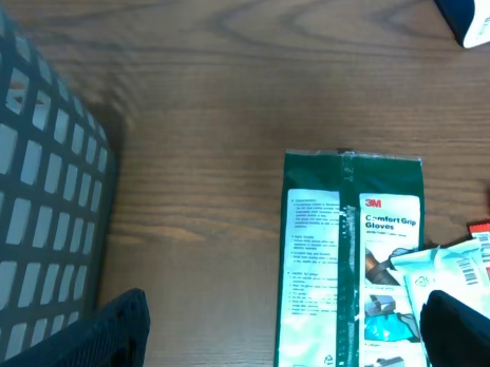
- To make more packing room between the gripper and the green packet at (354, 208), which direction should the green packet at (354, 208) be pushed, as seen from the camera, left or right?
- Right.
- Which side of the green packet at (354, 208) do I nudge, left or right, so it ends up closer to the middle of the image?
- Right.
